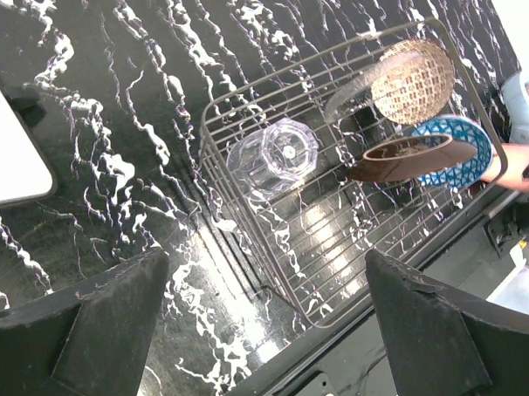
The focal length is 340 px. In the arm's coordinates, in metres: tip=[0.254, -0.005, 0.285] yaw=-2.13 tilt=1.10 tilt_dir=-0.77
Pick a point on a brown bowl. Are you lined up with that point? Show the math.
Brown bowl: at (409, 157)
Spot straight below the gripper: (177, 269)
Gap right in the picture ≈ 0.236 m
Gap up in the picture ≈ 0.131 m
Picture right, in the arm's axes = (cos(yaw), sin(yaw)) = (cos(-2.13), sin(-2.13)) = (-0.531, -0.848)
Picture up, in the arm's axes = (-sin(yaw), cos(yaw)) = (0.848, -0.531)
Move = gap right * picture right + gap up * picture up = 0.236 * (-0.531, -0.848) + 0.131 * (0.848, -0.531) = (-0.014, -0.270) m
Target = tip + move = (0.254, -0.005) + (-0.014, -0.270) = (0.240, -0.275) m
Distance to move = sqrt((-0.014)^2 + (-0.270)^2) = 0.270 m
Lined up (within 0.02 m)? 0.270 >= 0.02, so no
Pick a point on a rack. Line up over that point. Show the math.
Rack: at (311, 235)
Spot straight below the gripper: (177, 269)
Gap right in the picture ≈ 0.179 m
Gap up in the picture ≈ 0.051 m
Picture right, in the arm's axes = (cos(yaw), sin(yaw)) = (cos(-2.13), sin(-2.13)) = (-0.531, -0.848)
Picture up, in the arm's axes = (-sin(yaw), cos(yaw)) = (0.848, -0.531)
Move = gap right * picture right + gap up * picture up = 0.179 * (-0.531, -0.848) + 0.051 * (0.848, -0.531) = (-0.052, -0.179) m
Target = tip + move = (0.254, -0.005) + (-0.052, -0.179) = (0.202, -0.184) m
Distance to move = sqrt((-0.052)^2 + (-0.179)^2) = 0.186 m
Already lined up (within 0.02 m)? 0.186 >= 0.02, so no
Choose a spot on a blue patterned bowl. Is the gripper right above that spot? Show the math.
Blue patterned bowl: at (462, 128)
Spot straight below the gripper: (177, 269)
Gap right in the picture ≈ 0.345 m
Gap up in the picture ≈ 0.193 m
Picture right, in the arm's axes = (cos(yaw), sin(yaw)) = (cos(-2.13), sin(-2.13)) = (-0.531, -0.848)
Picture up, in the arm's axes = (-sin(yaw), cos(yaw)) = (0.848, -0.531)
Move = gap right * picture right + gap up * picture up = 0.345 * (-0.531, -0.848) + 0.193 * (0.848, -0.531) = (-0.020, -0.395) m
Target = tip + move = (0.254, -0.005) + (-0.020, -0.395) = (0.234, -0.400) m
Distance to move = sqrt((-0.020)^2 + (-0.395)^2) = 0.396 m
Lined up (within 0.02 m)? 0.396 >= 0.02, so no
